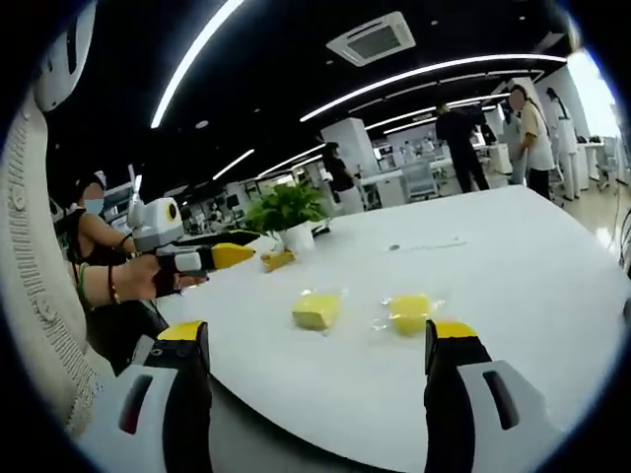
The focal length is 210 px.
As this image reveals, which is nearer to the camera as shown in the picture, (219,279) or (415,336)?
(415,336)

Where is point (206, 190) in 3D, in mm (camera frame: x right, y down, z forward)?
(-3399, -1295, 5660)

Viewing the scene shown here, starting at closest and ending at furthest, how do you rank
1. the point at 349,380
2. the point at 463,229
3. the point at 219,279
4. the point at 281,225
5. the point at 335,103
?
the point at 349,380 → the point at 463,229 → the point at 281,225 → the point at 219,279 → the point at 335,103

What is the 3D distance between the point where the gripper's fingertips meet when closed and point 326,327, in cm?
31.5

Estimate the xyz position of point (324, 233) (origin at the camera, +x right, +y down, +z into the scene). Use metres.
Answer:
(0.042, 0.001, 1.152)

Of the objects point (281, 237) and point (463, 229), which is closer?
point (463, 229)

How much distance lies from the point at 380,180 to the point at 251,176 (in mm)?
4256

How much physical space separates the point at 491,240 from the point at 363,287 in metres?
0.402

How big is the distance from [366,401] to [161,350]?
27.2 centimetres

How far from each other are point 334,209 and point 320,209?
422.7cm

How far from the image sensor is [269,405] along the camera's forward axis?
241mm

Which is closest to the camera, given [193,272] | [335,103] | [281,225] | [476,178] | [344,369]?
[193,272]

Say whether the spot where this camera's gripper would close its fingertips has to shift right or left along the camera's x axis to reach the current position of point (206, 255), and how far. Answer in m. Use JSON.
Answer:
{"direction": "left", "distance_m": 0.146}

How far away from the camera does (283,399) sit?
0.251 meters

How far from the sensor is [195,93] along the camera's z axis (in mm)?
2087

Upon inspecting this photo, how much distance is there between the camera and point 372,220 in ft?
3.546

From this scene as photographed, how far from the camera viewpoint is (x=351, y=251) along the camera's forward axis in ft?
2.527

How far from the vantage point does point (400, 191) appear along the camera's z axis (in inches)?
123.20

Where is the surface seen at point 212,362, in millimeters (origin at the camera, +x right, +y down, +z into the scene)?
(-246, 304, 373)

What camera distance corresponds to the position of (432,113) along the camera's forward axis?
16.472 feet

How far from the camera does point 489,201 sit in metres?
0.689

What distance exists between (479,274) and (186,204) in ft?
21.692

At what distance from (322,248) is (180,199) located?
605.1cm

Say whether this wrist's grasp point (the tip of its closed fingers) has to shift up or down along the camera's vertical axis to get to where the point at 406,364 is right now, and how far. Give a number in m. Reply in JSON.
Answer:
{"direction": "down", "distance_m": 0.145}

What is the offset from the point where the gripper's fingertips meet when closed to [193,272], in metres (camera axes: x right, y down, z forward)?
(-0.175, -0.003, 0.110)

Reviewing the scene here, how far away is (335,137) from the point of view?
565.6 centimetres

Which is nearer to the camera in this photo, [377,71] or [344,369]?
[344,369]
